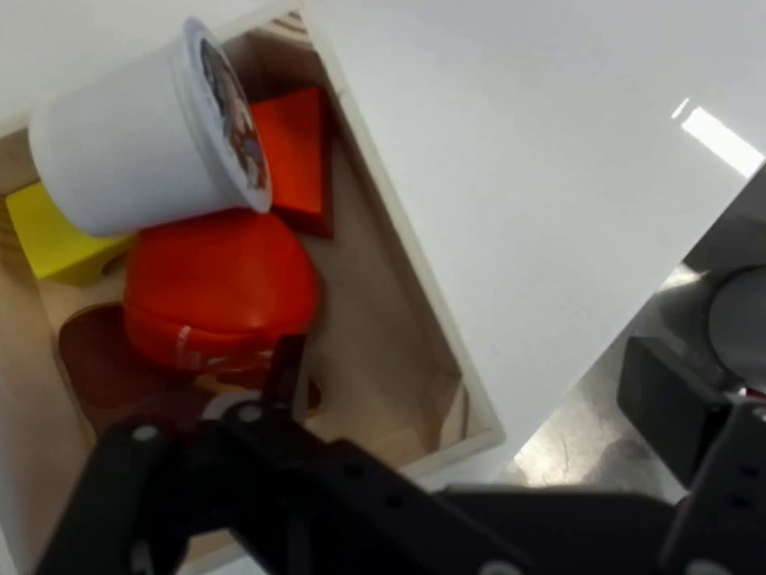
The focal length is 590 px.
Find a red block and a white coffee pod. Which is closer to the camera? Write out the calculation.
Red block: at (296, 152), depth ~ 17.5 cm
White coffee pod: at (133, 144), depth ~ 13.6 cm
Depths: 13.6 < 17.5
Answer: white coffee pod
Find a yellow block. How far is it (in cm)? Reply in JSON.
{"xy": [65, 243], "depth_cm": 18.4}
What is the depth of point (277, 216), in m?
0.184
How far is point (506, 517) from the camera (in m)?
0.088
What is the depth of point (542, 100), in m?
0.219
